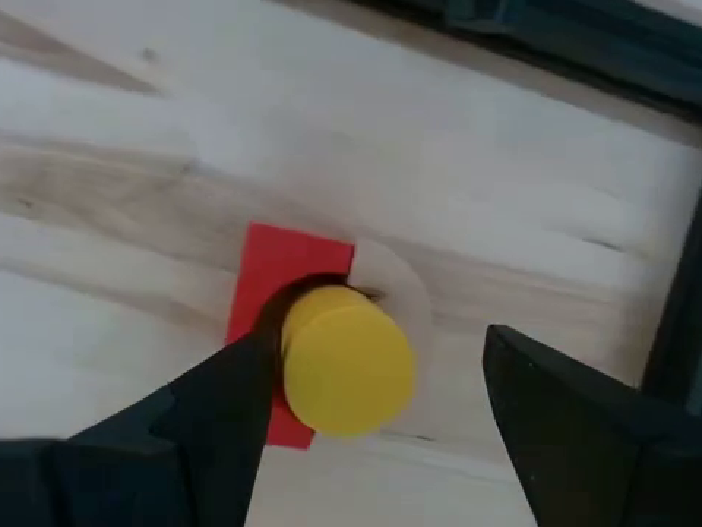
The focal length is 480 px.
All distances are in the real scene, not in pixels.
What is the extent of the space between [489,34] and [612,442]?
5.72 inches

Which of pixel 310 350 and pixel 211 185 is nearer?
pixel 310 350

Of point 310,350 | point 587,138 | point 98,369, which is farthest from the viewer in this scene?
point 587,138

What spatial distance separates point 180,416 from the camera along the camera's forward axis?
0.209ft

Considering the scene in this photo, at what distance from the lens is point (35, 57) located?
0.482ft

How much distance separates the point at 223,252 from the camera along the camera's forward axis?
0.522 ft

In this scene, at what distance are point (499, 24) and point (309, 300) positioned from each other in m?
0.11

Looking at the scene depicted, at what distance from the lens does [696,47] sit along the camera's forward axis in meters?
0.16

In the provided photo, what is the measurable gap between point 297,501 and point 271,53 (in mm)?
155

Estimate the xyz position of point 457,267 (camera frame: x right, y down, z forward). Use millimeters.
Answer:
(38, 1, 172)

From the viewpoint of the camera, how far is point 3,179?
14.8cm

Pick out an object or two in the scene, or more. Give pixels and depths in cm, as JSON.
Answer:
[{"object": "red brick", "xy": [280, 294], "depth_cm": 13.3}, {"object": "yellow cylinder", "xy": [345, 360], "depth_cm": 10.2}]

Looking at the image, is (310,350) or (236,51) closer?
(310,350)

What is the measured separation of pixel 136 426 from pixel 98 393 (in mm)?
113

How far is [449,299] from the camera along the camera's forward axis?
172 mm

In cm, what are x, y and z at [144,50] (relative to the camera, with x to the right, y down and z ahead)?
(-6.7, -6.9, 15.2)

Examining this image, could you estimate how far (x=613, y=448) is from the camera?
64mm

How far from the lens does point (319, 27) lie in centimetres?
15.9
